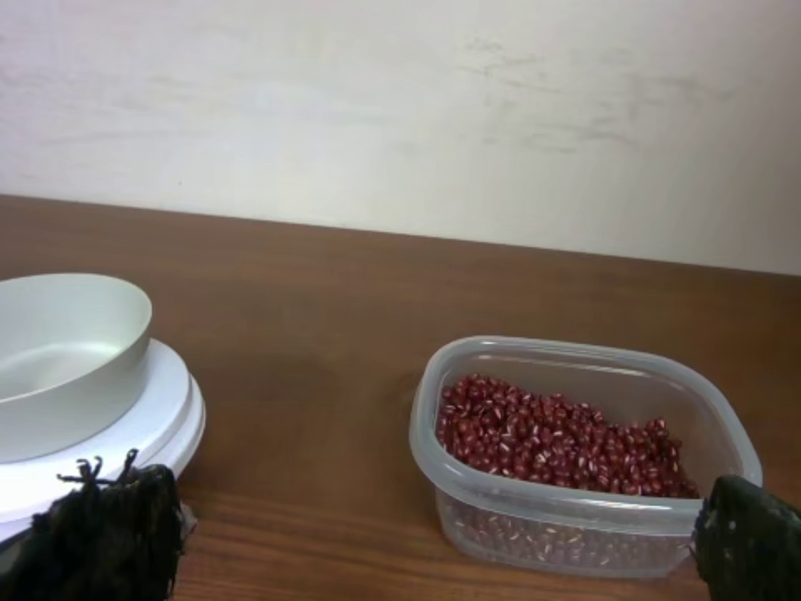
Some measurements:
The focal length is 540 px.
Along where the gripper points, the separation between its tips and the bowl located at [30, 341] is 0.20 meters.
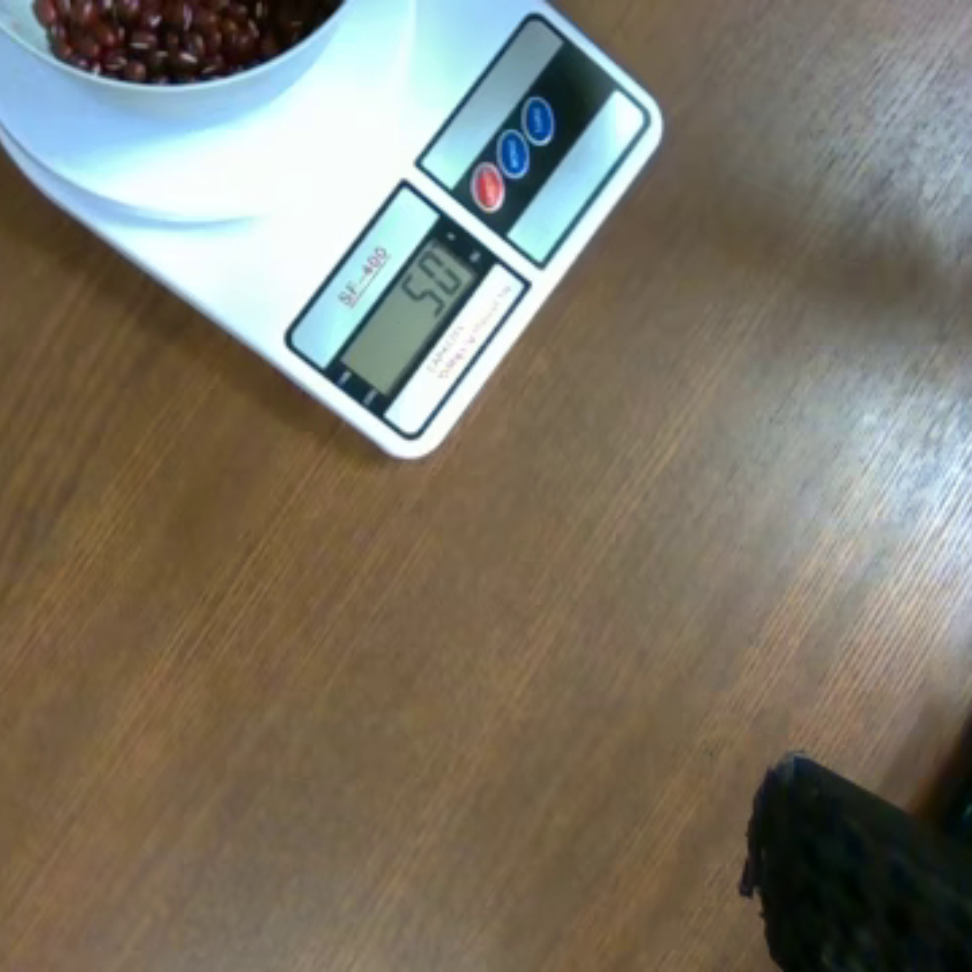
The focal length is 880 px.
Along where the gripper points, the separation between its tips and the scale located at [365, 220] is 0.23 meters.
